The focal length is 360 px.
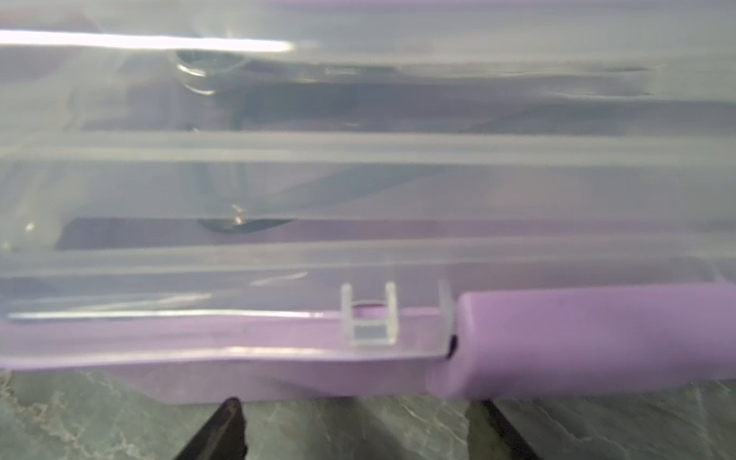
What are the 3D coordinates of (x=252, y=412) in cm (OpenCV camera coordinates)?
(-4.3, 6.2, 13.3)

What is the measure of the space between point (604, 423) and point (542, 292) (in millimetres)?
85

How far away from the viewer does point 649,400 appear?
0.136m

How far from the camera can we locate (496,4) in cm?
6.9

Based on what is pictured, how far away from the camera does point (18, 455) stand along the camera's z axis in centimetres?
12.5

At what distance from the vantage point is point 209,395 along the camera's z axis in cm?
13.1

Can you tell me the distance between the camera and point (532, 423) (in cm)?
13.2

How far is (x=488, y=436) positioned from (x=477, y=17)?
0.089 meters

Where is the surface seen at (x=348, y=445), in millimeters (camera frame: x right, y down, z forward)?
(-7, 69, 127)

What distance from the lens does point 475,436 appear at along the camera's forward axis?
100 millimetres

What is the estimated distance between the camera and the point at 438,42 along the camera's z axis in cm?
7.1

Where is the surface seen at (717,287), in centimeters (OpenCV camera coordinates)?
(7.5, 1.1, 8.3)

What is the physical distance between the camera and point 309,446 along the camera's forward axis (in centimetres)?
12.7

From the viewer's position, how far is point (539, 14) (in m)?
0.071

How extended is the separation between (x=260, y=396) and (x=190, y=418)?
0.087 feet
